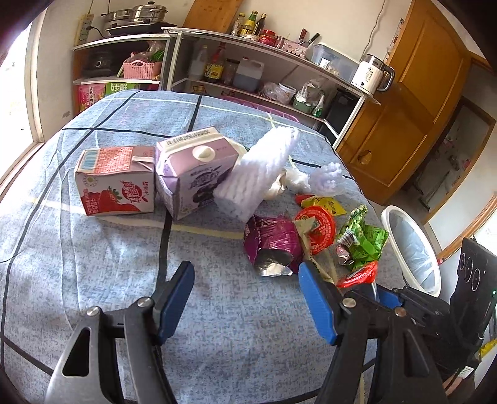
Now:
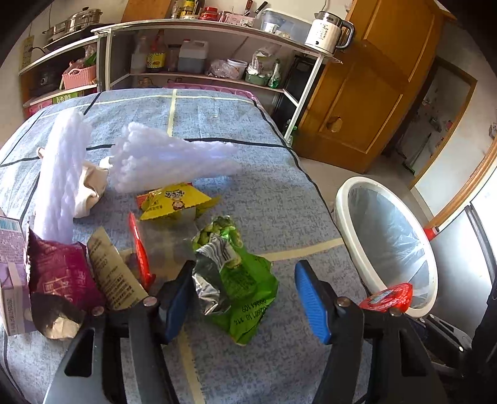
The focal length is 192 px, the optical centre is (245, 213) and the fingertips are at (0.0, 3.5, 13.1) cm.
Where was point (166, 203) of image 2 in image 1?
[329, 207]
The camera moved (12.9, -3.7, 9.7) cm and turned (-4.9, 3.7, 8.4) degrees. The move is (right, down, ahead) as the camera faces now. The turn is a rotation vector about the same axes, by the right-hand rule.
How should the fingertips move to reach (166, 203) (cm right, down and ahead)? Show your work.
Match in image 1: (329, 207)
Lens distortion: too large to triangulate
Depth by eye ≈ 11.8 cm
Right of the camera ≈ -5.2 cm
Down from the camera ≈ -0.7 cm
From the fingertips = (right, down, depth) − fingertips = (-5.2, -0.7, 11.8) − (0.0, 3.5, 13.1) = (-5.2, -4.2, -1.3) cm
Between the fingers? no
